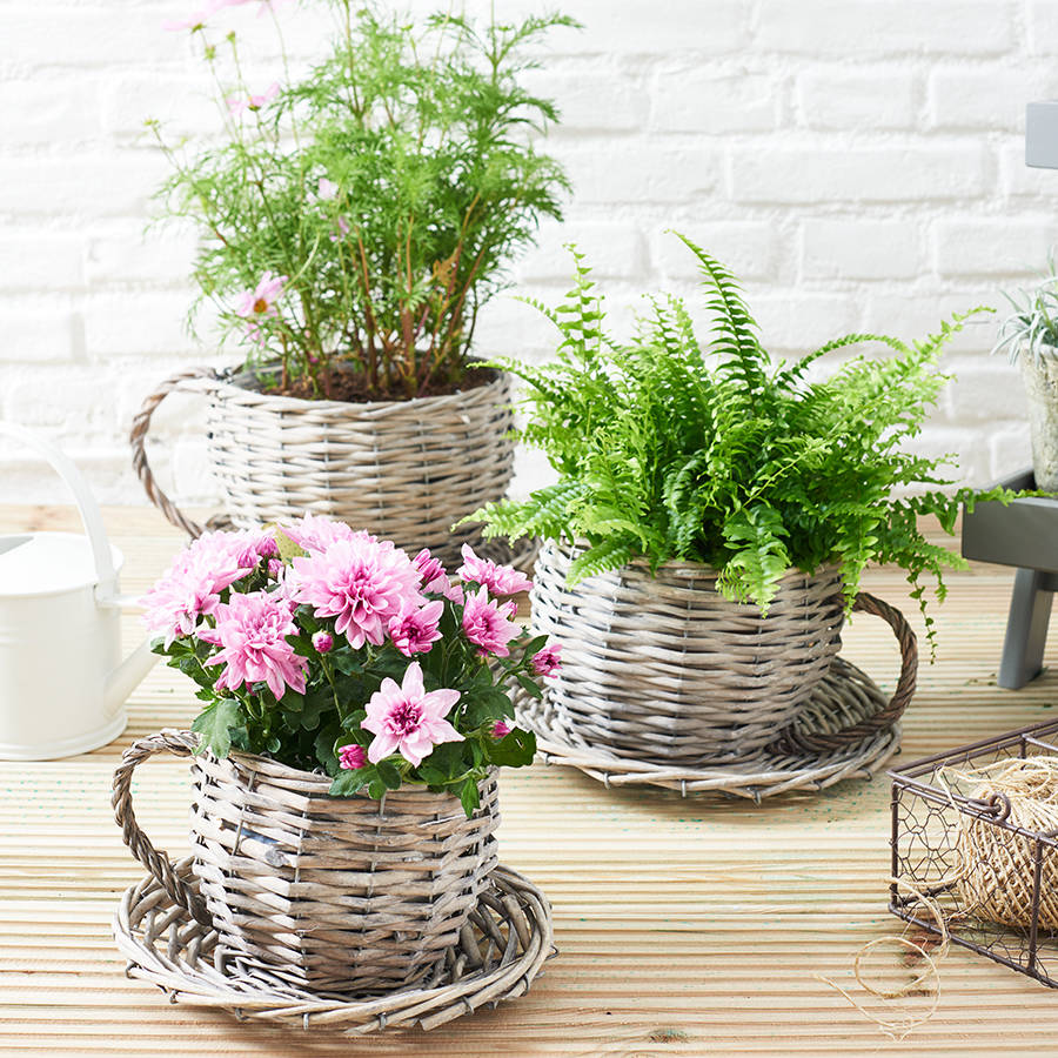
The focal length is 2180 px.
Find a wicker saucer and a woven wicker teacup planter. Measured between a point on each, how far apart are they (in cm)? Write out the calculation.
Wicker saucer: pixel (428, 1003), depth ~ 113.9 cm
Woven wicker teacup planter: pixel (321, 869), depth ~ 113.0 cm
Gap in the image plane ~ 9.0 cm
Depth gap = 113.9 - 113.0 = 0.9 cm
Straight-line distance = sqrt(gap in the image plane**2 + depth gap**2) = sqrt(9.0**2 + 0.9**2) = 9.0 cm
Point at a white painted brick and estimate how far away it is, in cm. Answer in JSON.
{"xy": [857, 174], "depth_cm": 207.3}
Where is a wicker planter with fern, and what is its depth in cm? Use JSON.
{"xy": [715, 521], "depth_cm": 139.3}
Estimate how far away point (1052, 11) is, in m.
2.02
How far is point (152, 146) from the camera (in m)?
2.10
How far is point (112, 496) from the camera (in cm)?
220.3
